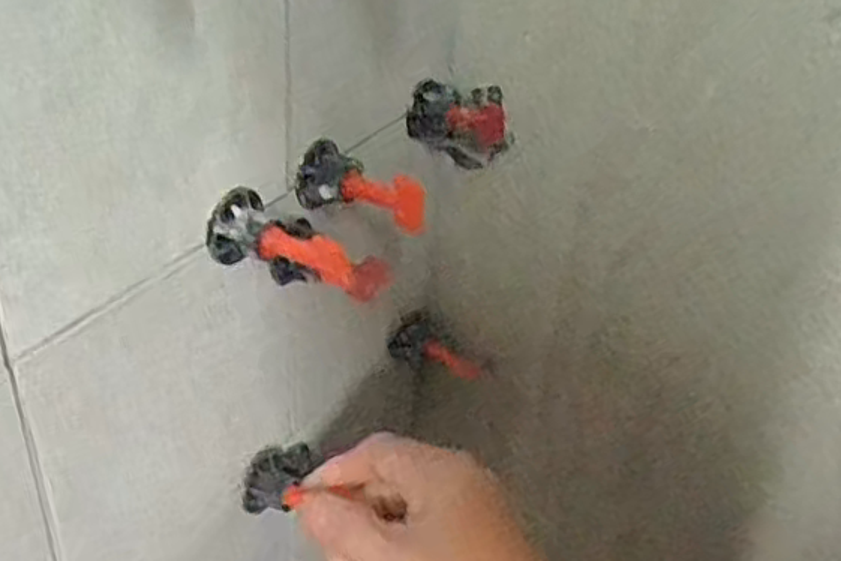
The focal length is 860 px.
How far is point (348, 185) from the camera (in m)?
0.377
